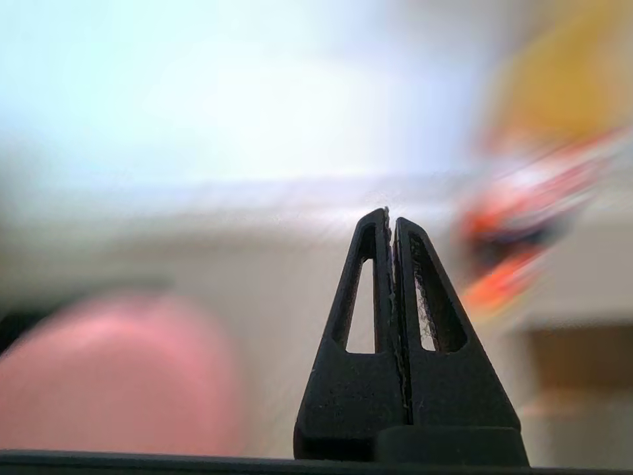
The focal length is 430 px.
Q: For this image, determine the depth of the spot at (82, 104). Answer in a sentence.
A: The spot at (82, 104) sits about 12.5 inches away.
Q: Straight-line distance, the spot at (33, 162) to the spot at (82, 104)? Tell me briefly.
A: 3.3 inches or so.
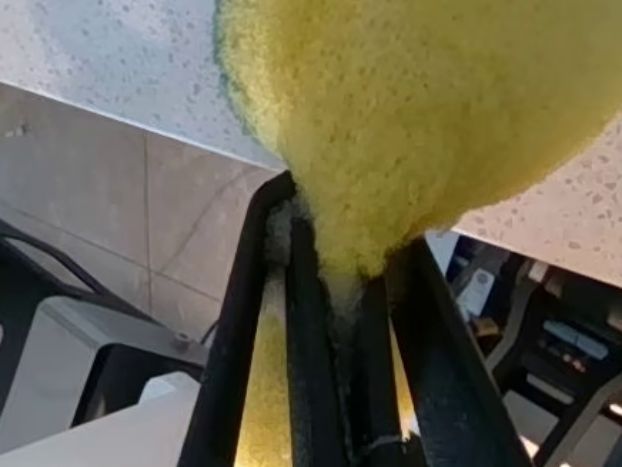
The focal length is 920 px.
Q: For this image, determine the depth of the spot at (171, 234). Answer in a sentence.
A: The spot at (171, 234) sits about 66.2 inches away.
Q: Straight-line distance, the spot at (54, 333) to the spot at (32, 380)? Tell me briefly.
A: 1.4 inches or so.
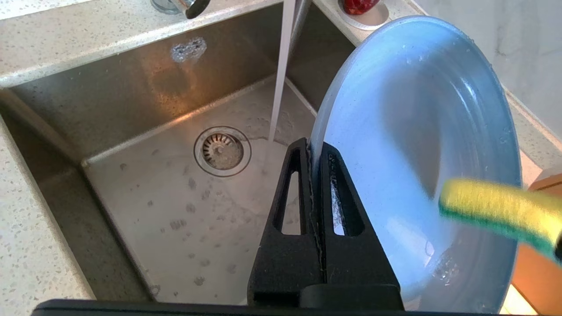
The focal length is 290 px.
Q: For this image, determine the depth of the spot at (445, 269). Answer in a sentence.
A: The spot at (445, 269) sits about 7.6 inches away.
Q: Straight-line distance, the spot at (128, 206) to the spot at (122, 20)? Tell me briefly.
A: 11.2 inches or so.
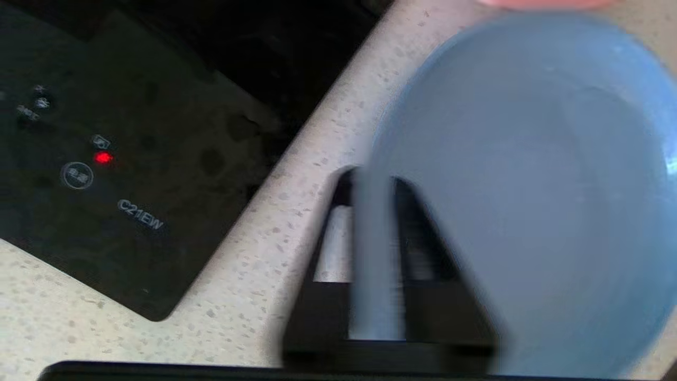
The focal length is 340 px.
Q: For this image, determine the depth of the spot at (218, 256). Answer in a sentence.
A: The spot at (218, 256) sits about 6.8 inches away.
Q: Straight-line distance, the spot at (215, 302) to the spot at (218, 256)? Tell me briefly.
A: 1.0 inches or so.
